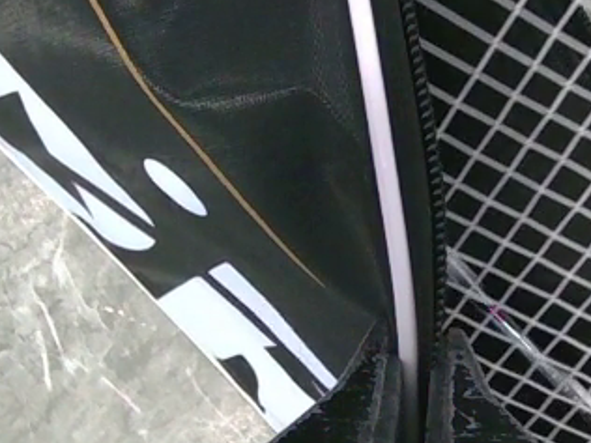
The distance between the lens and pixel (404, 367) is 11.4 centimetres.
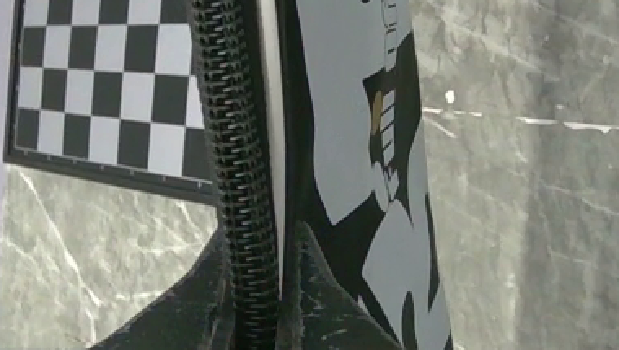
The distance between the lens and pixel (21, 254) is 64.5 centimetres.
